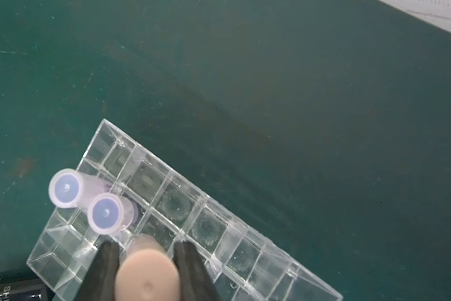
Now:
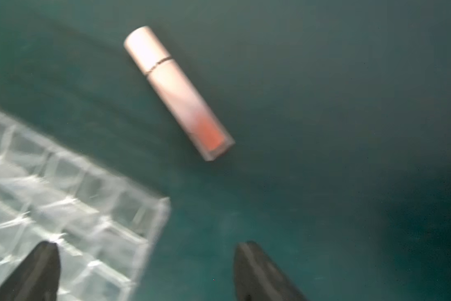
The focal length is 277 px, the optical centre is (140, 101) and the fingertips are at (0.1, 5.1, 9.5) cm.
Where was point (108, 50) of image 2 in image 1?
[232, 118]
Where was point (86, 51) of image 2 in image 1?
[215, 116]
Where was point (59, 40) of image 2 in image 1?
[191, 102]
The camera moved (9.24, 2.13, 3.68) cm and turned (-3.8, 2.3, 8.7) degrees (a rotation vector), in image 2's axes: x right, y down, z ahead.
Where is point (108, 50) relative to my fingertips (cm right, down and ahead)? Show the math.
Same point in image 1: (232, 118)
Lens distortion: small
With the camera's turn undone = (232, 118) rotated by (3.8, -2.3, -8.7) degrees = (220, 86)
Disparity in x = 220 - 108 = 112 px
Pixels from centre = 220 - 140 = 80 px
Depth = (focal length * move right - pixels from centre * move ahead) / disparity = (277 * 9.24 - 80 * 3.68) / 112 = (2559.48 - 294.4) / 112 = 2265.08 / 112 = 20.2 cm
Right of the camera ≈ -2.3 cm
Down from the camera ≈ -3.5 cm
Offset = (right, down, depth) - fingertips = (-2.3, -3.5, 20.2) - (0.1, 5.1, 9.5) = (-2.4, -8.6, 10.7) cm
Would the fingertips close on that exact spot? no
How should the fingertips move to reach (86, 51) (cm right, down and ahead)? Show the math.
Same point in image 1: (215, 116)
Lens distortion: small
With the camera's turn undone = (215, 116) rotated by (3.8, -2.3, -8.7) degrees = (203, 87)
Disparity in x = 203 - 86 = 117 px
Pixels from centre = 203 - 140 = 63 px
Depth = (focal length * move right - pixels from centre * move ahead) / disparity = (277 * 9.24 - 63 * 3.68) / 117 = (2559.48 - 231.84) / 117 = 2327.64 / 117 = 19.9 cm
Right of the camera ≈ -3.9 cm
Down from the camera ≈ -3.4 cm
Offset = (right, down, depth) - fingertips = (-3.9, -3.4, 19.9) - (0.1, 5.1, 9.5) = (-4.0, -8.5, 10.4) cm
Would the fingertips close on that exact spot? no
